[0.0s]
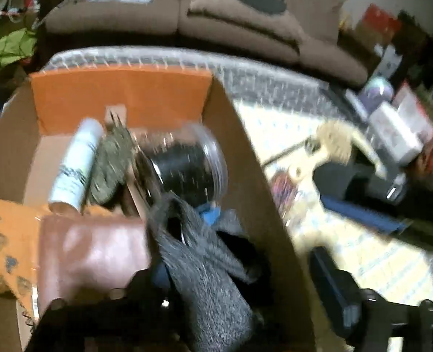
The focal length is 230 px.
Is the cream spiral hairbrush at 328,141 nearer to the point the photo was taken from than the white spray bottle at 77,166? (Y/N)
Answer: N
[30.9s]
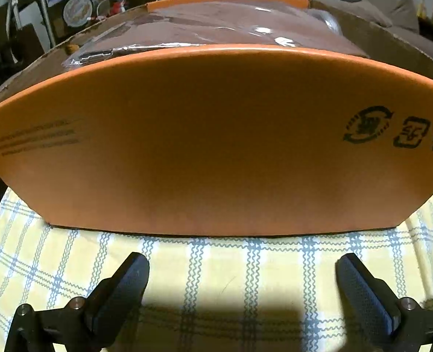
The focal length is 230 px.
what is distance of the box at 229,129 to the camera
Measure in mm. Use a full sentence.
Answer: The box at 229,129 is at a depth of 60 mm.
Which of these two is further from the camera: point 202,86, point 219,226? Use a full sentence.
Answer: When point 202,86 and point 219,226 are compared by camera distance, the farther is point 219,226.
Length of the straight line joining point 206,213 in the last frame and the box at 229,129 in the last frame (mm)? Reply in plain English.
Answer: Straight-line distance, point 206,213 in the last frame to the box at 229,129 in the last frame: 45 mm.
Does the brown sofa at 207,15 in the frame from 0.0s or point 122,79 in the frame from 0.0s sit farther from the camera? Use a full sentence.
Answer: From the camera's viewpoint, the farther of the brown sofa at 207,15 in the frame from 0.0s and point 122,79 in the frame from 0.0s is the brown sofa at 207,15 in the frame from 0.0s.
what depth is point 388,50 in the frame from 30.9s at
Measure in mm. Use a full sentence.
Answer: Point 388,50 in the frame from 30.9s lies at roughly 102 mm from the camera.
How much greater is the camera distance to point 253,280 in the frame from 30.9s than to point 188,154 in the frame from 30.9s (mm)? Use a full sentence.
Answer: Behind point 188,154 in the frame from 30.9s, at a greater camera distance, sits point 253,280 in the frame from 30.9s, by 30 mm.
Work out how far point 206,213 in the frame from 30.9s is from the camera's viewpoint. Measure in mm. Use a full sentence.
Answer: Point 206,213 in the frame from 30.9s appears at a camera distance of 94 mm.
